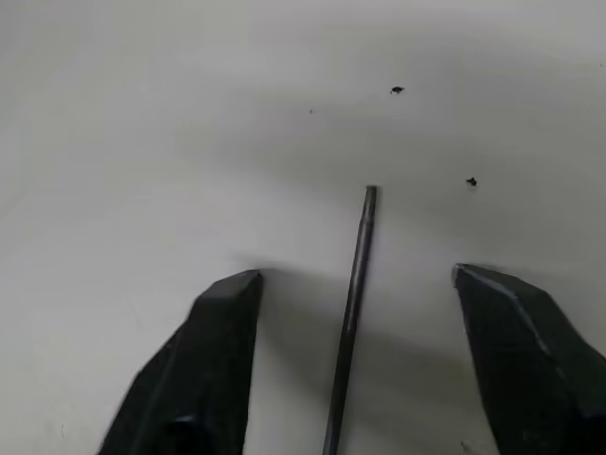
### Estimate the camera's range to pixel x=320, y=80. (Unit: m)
Roughly 0.108 m from the viewpoint.

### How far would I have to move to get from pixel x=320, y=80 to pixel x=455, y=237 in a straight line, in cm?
It comes to 4.9 cm.

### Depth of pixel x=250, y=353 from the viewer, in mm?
Estimated at 95 mm.

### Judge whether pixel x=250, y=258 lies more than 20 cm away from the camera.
nope

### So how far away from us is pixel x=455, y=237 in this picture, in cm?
The camera is 10.3 cm from pixel x=455, y=237.

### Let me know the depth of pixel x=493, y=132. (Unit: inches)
4.1 in or so.

